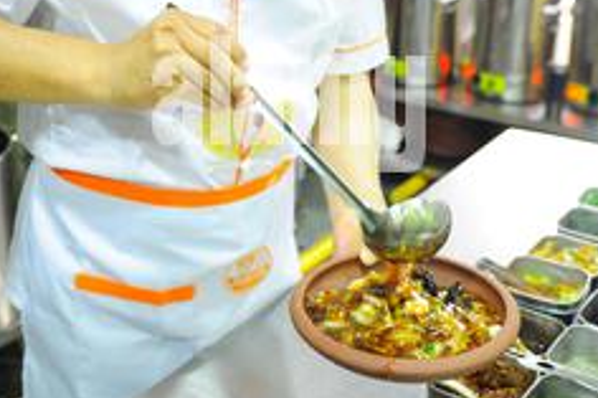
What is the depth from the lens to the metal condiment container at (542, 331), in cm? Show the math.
Edge pixels: (538, 310), (538, 354)
Real span across the view ≈ 7.3 cm
Span in pixels = 354 − 310 = 44 px
Focal length ≈ 820 px
Depth = focal length × real span / span in pixels = 820 × 7.3 / 44 = 136.0 cm
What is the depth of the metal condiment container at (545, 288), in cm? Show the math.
Edge pixels: (508, 268), (589, 290)
Real span across the view ≈ 15.3 cm
Span in pixels = √((589 − 508)² + (290 − 268)²) = 84 px
Depth = focal length × real span / span in pixels = 820 × 15.3 / 84 = 149.4 cm
